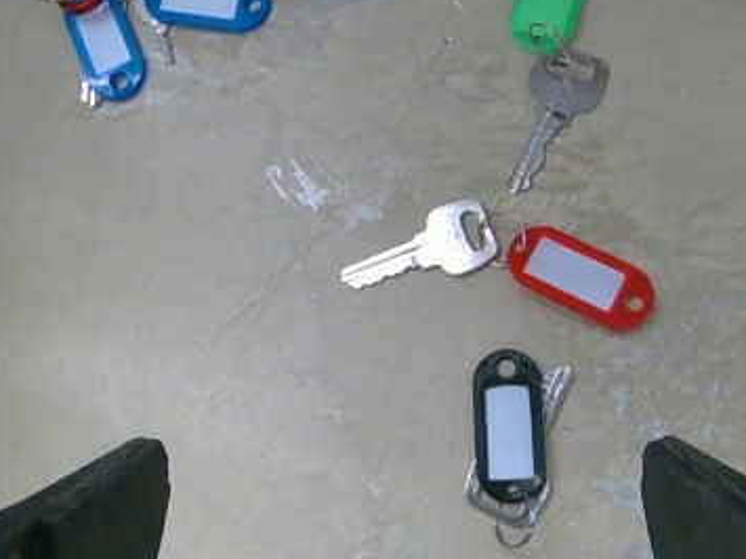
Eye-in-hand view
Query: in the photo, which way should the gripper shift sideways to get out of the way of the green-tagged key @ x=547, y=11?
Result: left
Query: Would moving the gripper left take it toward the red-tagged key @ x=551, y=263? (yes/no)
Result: no
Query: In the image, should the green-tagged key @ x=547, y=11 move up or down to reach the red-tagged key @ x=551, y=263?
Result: down
